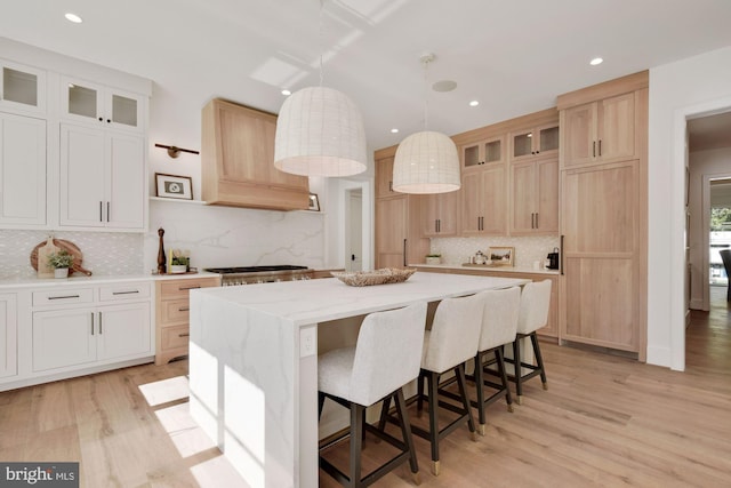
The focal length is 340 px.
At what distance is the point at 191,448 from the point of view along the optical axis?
1987mm

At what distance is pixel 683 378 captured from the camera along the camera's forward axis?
3.02 metres

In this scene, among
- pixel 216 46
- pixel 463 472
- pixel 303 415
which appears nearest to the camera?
pixel 303 415

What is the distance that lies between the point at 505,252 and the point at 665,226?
1994mm

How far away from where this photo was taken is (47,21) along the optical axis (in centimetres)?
253

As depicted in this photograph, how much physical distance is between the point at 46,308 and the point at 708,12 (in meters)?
5.62

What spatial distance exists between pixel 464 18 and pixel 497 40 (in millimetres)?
442

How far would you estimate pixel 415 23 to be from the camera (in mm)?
2561

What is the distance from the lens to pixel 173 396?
8.84 feet

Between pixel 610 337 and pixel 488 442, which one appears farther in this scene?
pixel 610 337

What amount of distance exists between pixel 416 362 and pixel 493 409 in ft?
4.00

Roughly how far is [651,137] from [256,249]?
4.57 m

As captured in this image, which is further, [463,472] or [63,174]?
[63,174]

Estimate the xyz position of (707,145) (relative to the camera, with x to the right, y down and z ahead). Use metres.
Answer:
(5.50, -1.58, 5.52)

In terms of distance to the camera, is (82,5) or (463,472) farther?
(82,5)

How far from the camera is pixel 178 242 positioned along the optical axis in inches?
157

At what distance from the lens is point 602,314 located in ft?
12.0

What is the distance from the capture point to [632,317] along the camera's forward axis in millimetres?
3482

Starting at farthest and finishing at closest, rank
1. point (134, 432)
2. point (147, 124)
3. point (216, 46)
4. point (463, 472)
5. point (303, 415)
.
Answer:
point (147, 124), point (216, 46), point (134, 432), point (463, 472), point (303, 415)

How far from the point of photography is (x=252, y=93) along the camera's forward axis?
3.77 m

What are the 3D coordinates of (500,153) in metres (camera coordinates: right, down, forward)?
(1.90, -1.26, 4.81)

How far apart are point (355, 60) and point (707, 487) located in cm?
362

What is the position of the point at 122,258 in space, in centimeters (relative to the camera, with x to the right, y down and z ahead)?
(-259, 16, 366)
